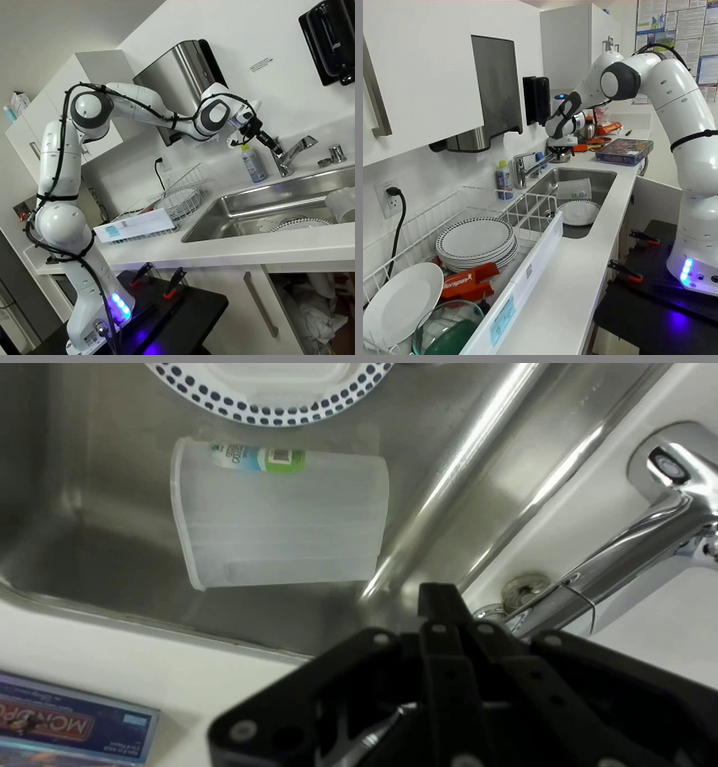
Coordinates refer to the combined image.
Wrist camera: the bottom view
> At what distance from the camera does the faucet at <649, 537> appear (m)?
0.254 m
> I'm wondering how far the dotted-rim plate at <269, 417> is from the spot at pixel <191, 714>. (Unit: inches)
15.2 in
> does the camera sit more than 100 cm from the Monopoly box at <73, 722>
No
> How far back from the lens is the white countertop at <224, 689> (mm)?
502 mm
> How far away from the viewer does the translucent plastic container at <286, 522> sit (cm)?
41.7 cm
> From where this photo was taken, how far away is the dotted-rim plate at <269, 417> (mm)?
408 mm
